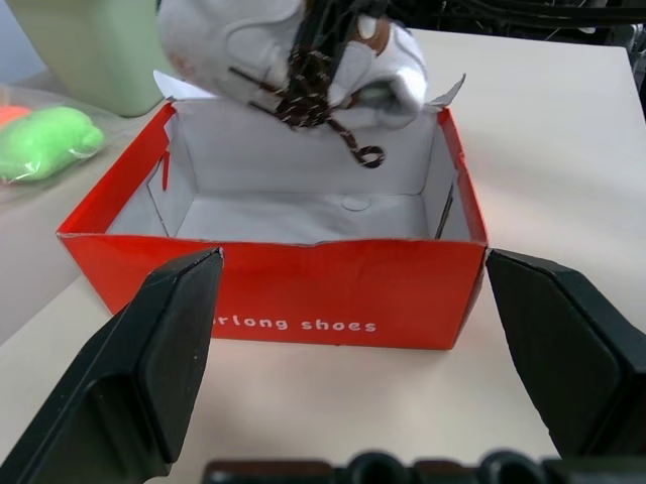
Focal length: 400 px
Estimate the camera's range to pixel column 186, row 131. (in mm)

298 millimeters or so.

How far from the camera would you say pixel column 228, row 76 is? (in mm)

Maybe 223 millimeters.

Checking: how far is pixel column 611, row 444 from my camera right now? (in mm)

Pixel column 611, row 444 sits about 64 millimeters away.

I want to know how far pixel column 241, row 199 is from the camera. (in mm)

Roughly 321 millimeters.

Tell me the distance from the viewpoint to pixel column 187, row 413. (in mm)

I'd estimate 75 millimeters.

Could you work out the distance between pixel column 110, row 209 and pixel column 187, row 413? (in mm)

Straight line: 182 millimeters.

What is the depth value of pixel column 74, row 258? (in mm)

Close to 203 millimeters.

